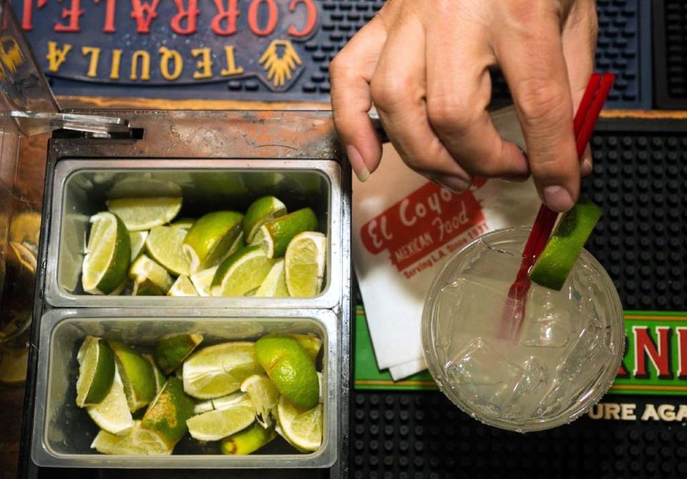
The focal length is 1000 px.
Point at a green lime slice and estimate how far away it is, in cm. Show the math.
Pixel: (565, 245)
Endpoints: (541, 285), (591, 201)
Apparent size = √((591 − 541)² + (285 − 201)²) = 98 px
True size ≈ 3.9 cm
Depth = focal length × true size / apparent size = 1000 × 3.9 / 98 = 39.8 cm
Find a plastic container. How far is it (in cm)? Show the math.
Pixel: (145, 329)
Endpoints: (36, 389), (338, 374)
Apparent size = √((338 − 36)² + (389 − 374)²) = 302 px
True size ≈ 13.5 cm
Depth = focal length × true size / apparent size = 1000 × 13.5 / 302 = 44.7 cm
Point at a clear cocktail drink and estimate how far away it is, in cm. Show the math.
Pixel: (527, 349)
Endpoints: (426, 302), (615, 373)
Apparent size = √((615 − 426)² + (373 − 302)²) = 202 px
True size ≈ 8.8 cm
Depth = focal length × true size / apparent size = 1000 × 8.8 / 202 = 43.6 cm
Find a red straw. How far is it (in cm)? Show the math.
Pixel: (548, 214)
Endpoints: (503, 334), (606, 73)
Apparent size = √((606 − 503)² + (334 − 73)²) = 281 px
True size ≈ 11.5 cm
Depth = focal length × true size / apparent size = 1000 × 11.5 / 281 = 40.9 cm
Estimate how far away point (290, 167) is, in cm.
44.7
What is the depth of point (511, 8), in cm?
36.5
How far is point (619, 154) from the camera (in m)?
0.52
